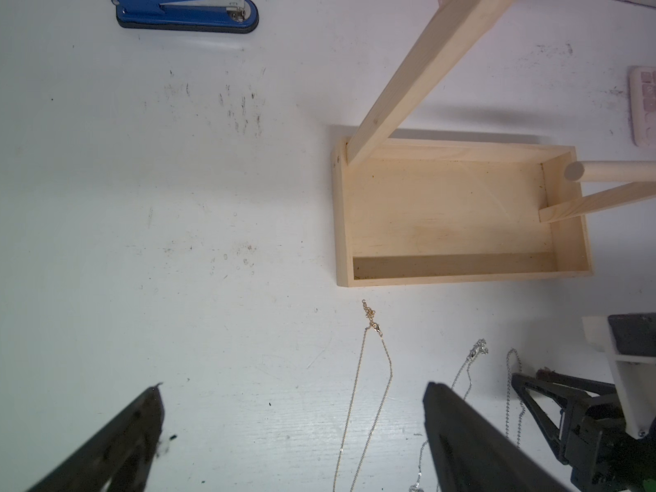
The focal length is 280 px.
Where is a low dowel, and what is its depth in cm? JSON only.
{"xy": [599, 171], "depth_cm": 20.2}
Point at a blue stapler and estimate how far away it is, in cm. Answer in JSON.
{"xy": [217, 16], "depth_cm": 31.7}
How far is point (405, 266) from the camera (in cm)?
32.5
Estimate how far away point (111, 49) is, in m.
0.306
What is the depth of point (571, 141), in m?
0.387
